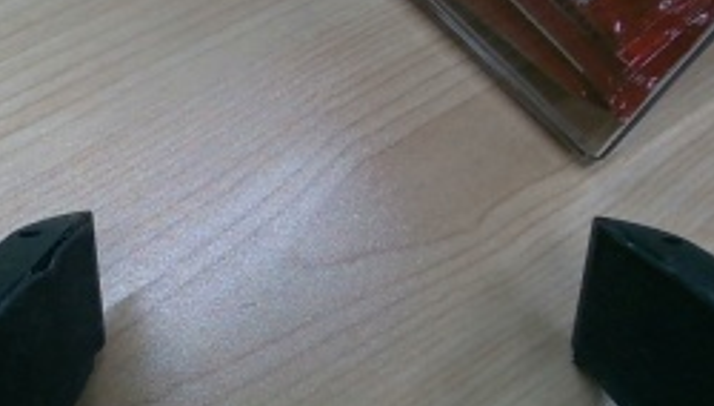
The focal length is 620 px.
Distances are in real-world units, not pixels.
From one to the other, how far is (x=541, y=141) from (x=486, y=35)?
0.024m

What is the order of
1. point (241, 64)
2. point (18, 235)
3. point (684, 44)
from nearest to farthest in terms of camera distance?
point (18, 235) < point (684, 44) < point (241, 64)

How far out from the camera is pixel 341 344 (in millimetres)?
102

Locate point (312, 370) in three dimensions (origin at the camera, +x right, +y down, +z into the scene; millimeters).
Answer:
(-7, 27, 99)

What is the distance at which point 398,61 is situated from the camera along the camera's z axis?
132 millimetres

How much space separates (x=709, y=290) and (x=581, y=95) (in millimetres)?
55

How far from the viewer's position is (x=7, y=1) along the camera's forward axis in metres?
0.127

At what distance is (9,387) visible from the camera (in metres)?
0.064

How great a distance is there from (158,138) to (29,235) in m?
0.041

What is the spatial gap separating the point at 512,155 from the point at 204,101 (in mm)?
61

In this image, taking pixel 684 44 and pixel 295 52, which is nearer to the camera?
pixel 684 44

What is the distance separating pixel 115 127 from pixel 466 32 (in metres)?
0.074

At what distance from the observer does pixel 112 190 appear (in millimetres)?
110

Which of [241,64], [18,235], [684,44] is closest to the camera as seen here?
[18,235]

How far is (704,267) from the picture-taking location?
0.076 meters

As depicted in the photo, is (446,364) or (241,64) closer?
(446,364)

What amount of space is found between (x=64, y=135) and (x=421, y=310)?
7.4 centimetres

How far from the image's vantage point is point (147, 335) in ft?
0.322

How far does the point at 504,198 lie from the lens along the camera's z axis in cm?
11.9

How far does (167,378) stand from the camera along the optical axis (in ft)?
0.313

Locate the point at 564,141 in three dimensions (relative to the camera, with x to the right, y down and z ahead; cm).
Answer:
(3.9, -1.2, 12.6)

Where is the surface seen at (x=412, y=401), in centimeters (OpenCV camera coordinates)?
(0.9, 3.2, 9.9)
